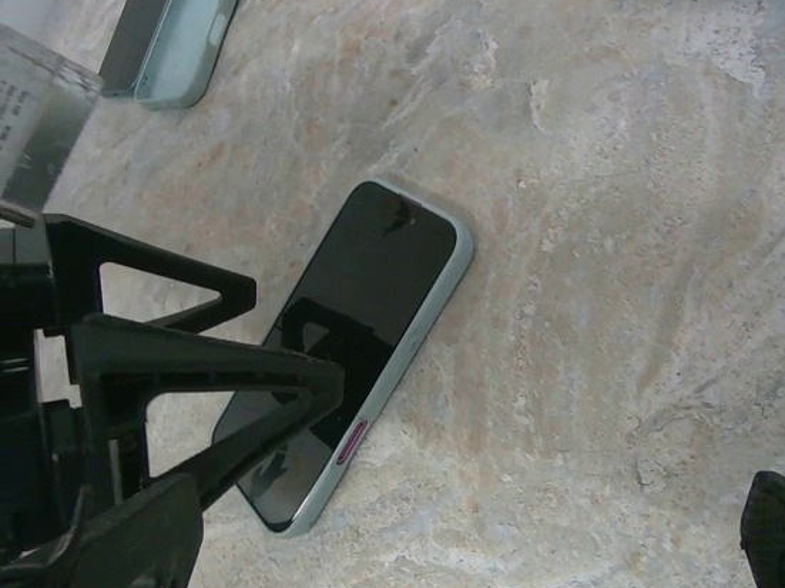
Would you say the purple-lined port is left or right of the gripper? Answer: Left
If I wanted my jaws lined up with the phone case near (181, 56), how far would I slide sideways? Answer: 20.6 centimetres to the left
how about the phone case near (181, 56), up or down from the gripper axis in the gripper cam? Answer: Up
What is the projected distance from the fingertips to the purple-lined port along the approach direction? Answer: 10.5 centimetres
How far away along the pointing direction is the phone case near (181, 56) from the gripper fingertips? Answer: 35.6 centimetres
